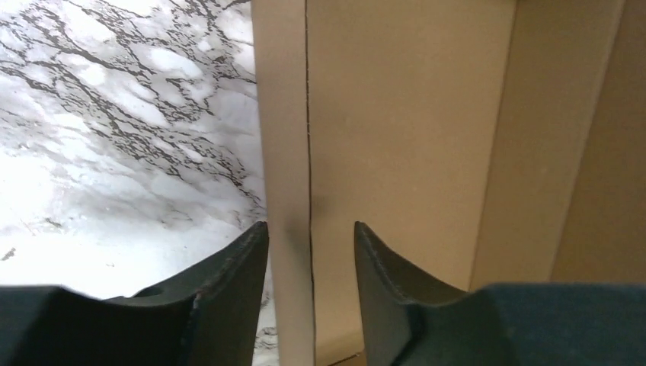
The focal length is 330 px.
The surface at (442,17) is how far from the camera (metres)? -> about 0.193 m
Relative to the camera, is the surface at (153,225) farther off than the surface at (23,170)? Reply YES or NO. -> YES
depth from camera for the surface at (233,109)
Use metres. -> about 0.155 m
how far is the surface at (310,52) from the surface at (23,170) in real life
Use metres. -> about 0.129 m
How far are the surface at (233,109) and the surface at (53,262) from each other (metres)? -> about 0.101 m
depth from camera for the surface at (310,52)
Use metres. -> about 0.163 m
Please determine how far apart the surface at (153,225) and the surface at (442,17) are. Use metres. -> about 0.194 m
